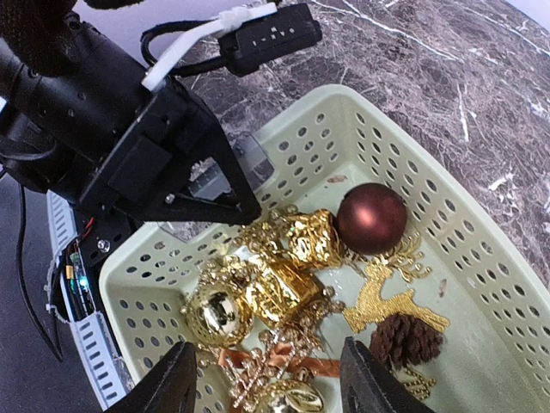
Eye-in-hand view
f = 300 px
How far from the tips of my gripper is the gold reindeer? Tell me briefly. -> approx 0.126 m
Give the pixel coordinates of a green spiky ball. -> I don't see any green spiky ball in this image.
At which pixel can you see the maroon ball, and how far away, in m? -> column 371, row 218, 0.173 m
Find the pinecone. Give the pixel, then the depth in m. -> column 404, row 338, 0.171 m
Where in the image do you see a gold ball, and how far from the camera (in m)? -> column 217, row 312, 0.195 m
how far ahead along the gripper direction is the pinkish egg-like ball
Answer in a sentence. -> I can't answer that: there isn't a pinkish egg-like ball in the photo.
